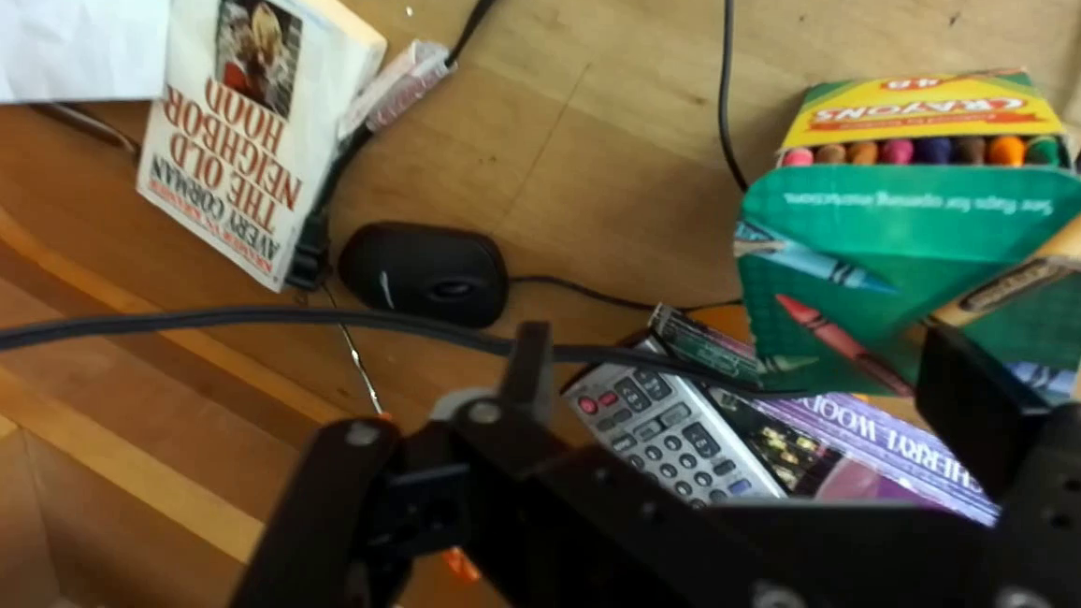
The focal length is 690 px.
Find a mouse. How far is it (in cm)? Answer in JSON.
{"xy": [422, 273], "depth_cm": 35.9}
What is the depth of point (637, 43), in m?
0.292
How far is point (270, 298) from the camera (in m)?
0.439
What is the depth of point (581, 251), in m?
0.350
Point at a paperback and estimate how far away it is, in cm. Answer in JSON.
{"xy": [253, 112], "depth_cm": 36.0}
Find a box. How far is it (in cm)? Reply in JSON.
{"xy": [921, 112], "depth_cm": 21.0}
